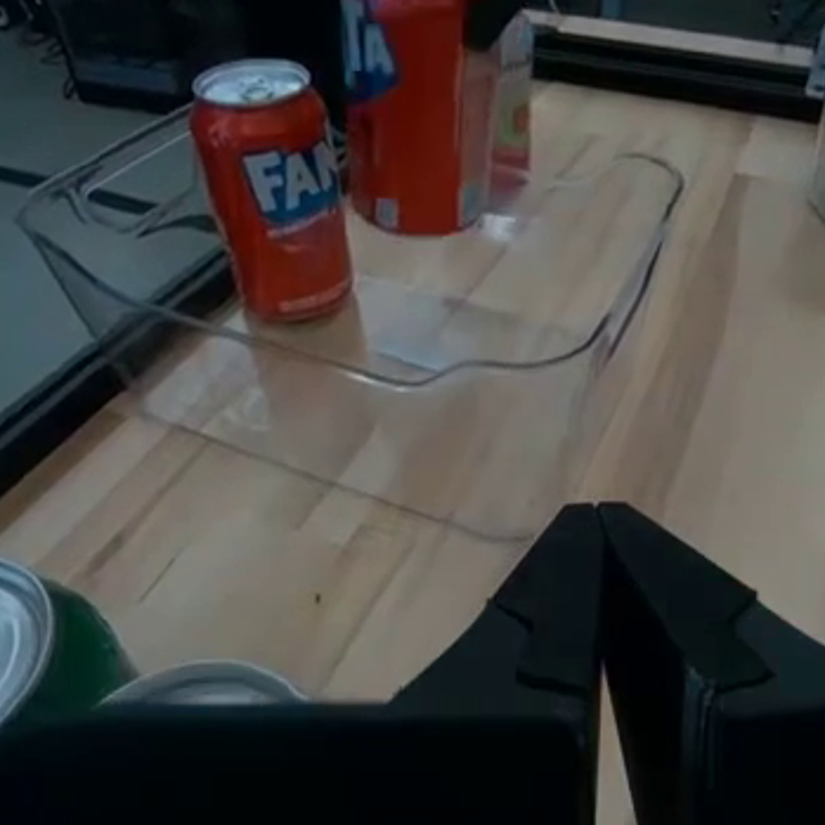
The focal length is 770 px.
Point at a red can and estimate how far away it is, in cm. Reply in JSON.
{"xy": [261, 131], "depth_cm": 34.6}
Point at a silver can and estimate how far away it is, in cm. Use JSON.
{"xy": [202, 684], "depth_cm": 14.7}
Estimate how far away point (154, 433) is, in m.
0.366
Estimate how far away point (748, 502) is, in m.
0.340
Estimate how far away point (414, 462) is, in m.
0.354
